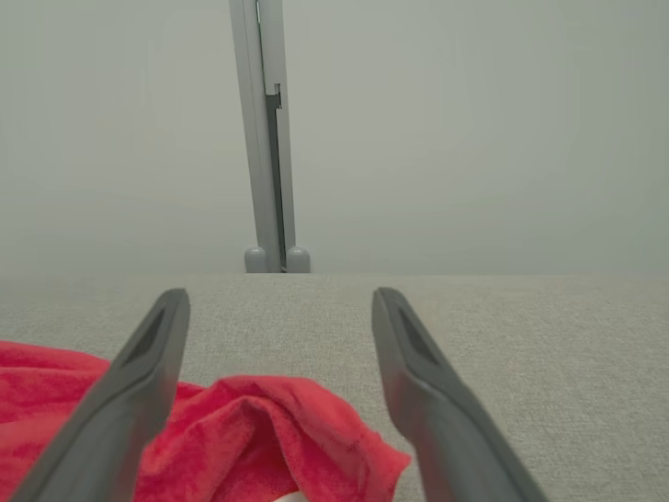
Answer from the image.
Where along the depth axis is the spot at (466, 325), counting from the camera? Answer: 35.9 cm
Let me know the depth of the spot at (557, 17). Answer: 60.9 cm
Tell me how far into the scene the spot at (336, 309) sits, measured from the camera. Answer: 37.5 cm
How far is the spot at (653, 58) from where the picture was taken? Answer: 62.5 cm
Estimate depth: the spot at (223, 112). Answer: 67.0 cm
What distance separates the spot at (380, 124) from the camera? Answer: 67.4 cm
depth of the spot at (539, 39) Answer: 62.1 cm
